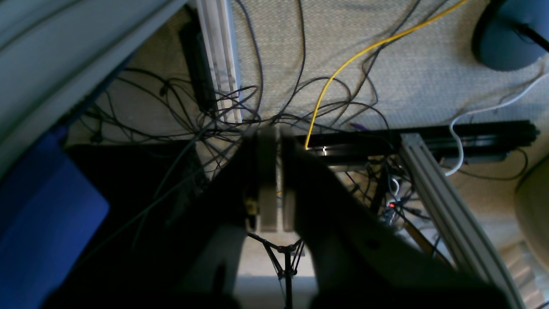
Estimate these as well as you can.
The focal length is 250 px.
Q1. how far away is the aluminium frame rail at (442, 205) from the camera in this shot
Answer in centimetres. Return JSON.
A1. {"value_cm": 57.8}

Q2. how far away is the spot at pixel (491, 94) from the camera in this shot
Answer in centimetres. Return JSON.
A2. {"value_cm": 70.8}

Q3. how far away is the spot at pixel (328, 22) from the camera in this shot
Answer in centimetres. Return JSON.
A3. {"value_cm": 58.4}

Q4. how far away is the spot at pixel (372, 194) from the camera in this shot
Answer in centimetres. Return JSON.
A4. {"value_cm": 97.6}

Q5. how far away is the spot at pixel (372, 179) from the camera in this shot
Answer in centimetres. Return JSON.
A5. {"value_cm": 91.8}

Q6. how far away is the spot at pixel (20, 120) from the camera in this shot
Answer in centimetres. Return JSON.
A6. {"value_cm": 11.5}

